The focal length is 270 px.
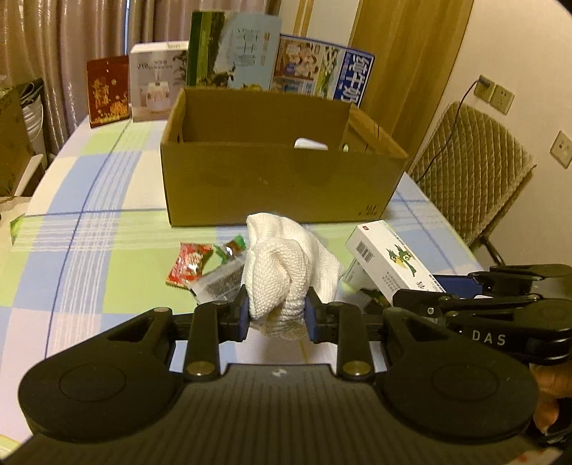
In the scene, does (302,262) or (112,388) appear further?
(302,262)

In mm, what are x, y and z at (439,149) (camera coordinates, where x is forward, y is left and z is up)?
(878, -623, 303)

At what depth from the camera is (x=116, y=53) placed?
1.014 m

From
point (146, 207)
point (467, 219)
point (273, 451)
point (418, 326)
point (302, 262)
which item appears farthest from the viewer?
point (467, 219)

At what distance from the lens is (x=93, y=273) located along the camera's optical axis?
275 mm

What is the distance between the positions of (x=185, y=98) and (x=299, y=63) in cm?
35.2

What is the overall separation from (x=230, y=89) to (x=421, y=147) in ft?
3.148

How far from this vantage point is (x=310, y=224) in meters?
0.411

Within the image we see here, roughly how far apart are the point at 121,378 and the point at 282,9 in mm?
1555

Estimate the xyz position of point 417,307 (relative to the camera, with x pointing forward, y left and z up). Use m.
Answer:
(0.167, -0.099, -0.057)

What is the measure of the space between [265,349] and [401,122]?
100.5cm

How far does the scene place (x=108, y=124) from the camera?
52.7cm

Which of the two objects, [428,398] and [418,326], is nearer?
[428,398]

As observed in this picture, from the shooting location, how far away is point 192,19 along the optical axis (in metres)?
0.415

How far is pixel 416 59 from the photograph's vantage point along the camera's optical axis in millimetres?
733

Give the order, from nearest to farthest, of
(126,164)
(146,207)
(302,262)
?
(302,262) < (146,207) < (126,164)

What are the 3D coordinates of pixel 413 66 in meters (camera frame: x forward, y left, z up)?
(0.753, -0.486, 0.585)

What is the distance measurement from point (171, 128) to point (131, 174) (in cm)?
17.1

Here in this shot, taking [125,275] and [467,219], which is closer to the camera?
[125,275]

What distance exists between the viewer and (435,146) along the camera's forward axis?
35.03 inches

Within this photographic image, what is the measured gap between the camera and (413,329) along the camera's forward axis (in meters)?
0.081

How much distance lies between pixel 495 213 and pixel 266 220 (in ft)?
2.875

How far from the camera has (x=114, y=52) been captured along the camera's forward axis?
101.5cm
